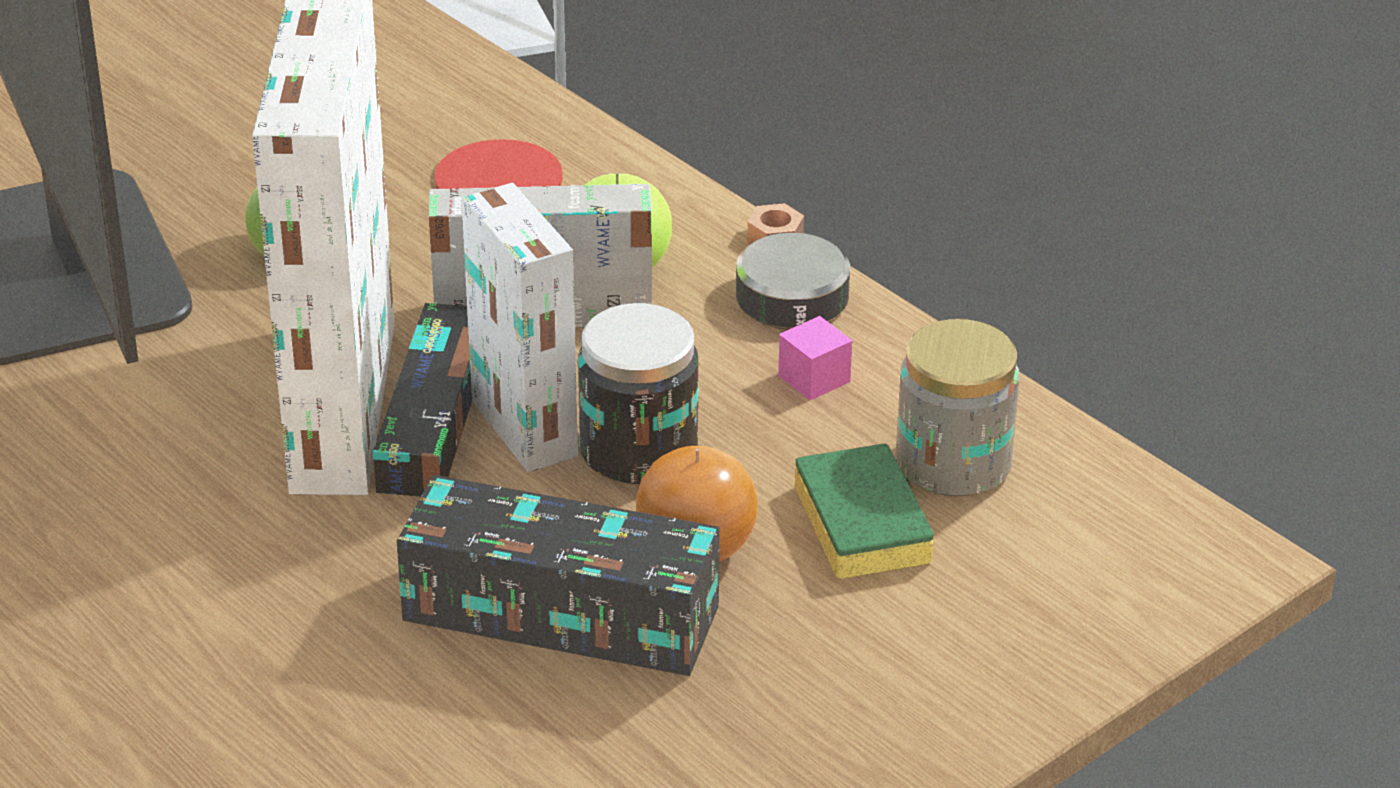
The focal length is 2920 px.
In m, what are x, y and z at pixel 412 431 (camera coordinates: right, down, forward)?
(-0.197, 0.026, 2.006)

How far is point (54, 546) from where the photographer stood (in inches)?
77.35

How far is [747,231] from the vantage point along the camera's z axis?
2.25 metres

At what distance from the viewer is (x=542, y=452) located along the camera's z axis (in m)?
2.02

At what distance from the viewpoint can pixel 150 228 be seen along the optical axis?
2.25m

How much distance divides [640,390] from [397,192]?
0.43 metres

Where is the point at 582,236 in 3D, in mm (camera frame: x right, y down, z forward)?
(-85, -114, 2118)

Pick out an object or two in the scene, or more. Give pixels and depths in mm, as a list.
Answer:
- jar (957, 407): 1960 mm
- sponge (863, 510): 1958 mm

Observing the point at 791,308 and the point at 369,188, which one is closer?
the point at 369,188

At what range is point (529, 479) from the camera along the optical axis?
2.02 metres

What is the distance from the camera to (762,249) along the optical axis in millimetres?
2189

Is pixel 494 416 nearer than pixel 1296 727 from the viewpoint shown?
Yes

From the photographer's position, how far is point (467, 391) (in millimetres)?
2072

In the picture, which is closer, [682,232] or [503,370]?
[503,370]

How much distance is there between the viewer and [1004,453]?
2001 mm

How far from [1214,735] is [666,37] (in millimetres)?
1397

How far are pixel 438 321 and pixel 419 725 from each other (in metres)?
0.38

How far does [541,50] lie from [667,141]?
1.136ft
